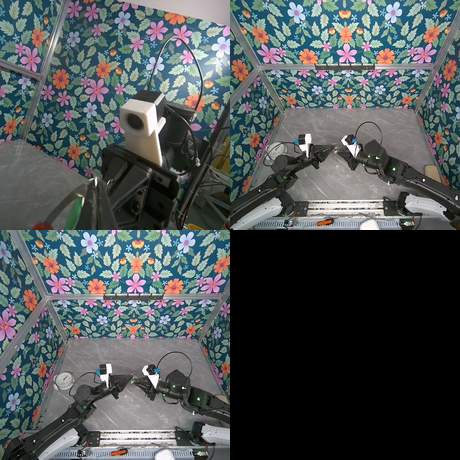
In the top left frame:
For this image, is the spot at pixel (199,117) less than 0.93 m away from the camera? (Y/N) Y.
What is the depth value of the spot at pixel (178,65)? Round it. 0.70 m.
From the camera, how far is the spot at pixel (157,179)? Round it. 0.16 m.
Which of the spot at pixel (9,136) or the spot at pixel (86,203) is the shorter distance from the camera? The spot at pixel (86,203).
